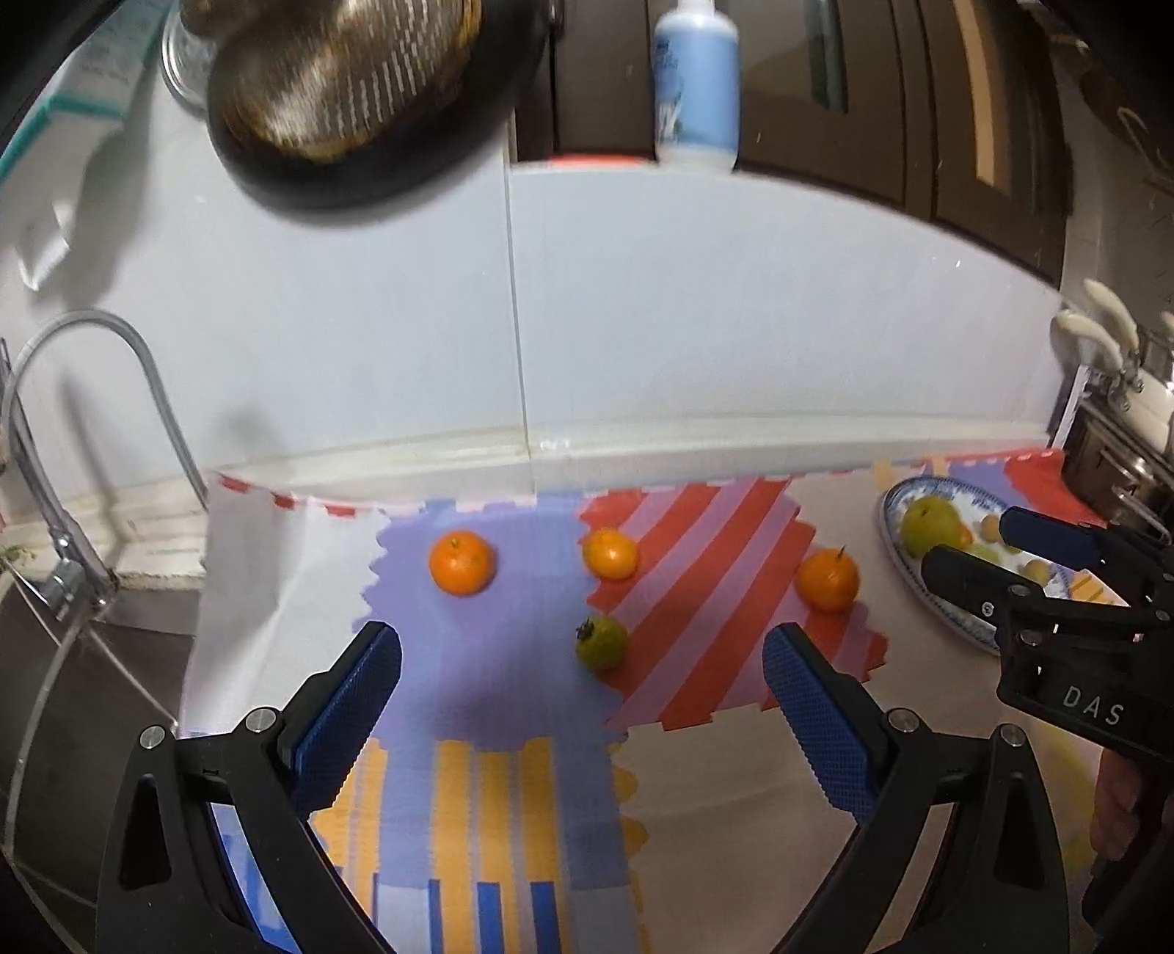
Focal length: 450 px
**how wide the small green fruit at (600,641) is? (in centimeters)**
About 2.9 centimeters across.

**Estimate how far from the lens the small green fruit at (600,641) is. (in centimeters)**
The depth is 22.0 centimeters.

